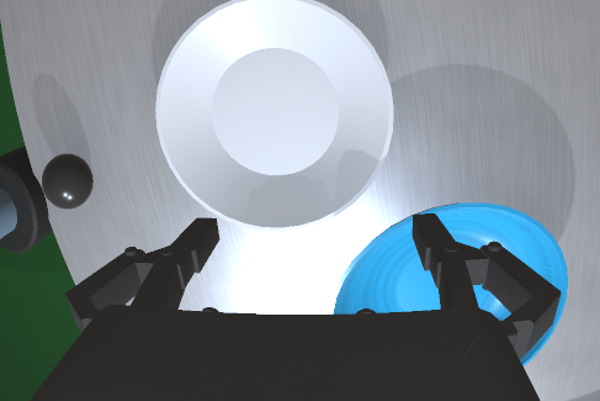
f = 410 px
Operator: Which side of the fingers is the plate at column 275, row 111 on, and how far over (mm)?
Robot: For the plate at column 275, row 111: 33 millimetres to the left.
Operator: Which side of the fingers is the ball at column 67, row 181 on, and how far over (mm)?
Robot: For the ball at column 67, row 181: 186 millimetres to the left.
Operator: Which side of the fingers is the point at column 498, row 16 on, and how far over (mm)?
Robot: For the point at column 498, row 16: 118 millimetres to the right.
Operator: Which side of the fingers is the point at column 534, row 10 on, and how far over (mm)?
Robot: For the point at column 534, row 10: 146 millimetres to the right.
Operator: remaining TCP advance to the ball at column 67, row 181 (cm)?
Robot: The ball at column 67, row 181 is 8.2 centimetres ahead.
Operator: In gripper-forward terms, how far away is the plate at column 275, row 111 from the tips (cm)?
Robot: Looks like 11.5 centimetres.
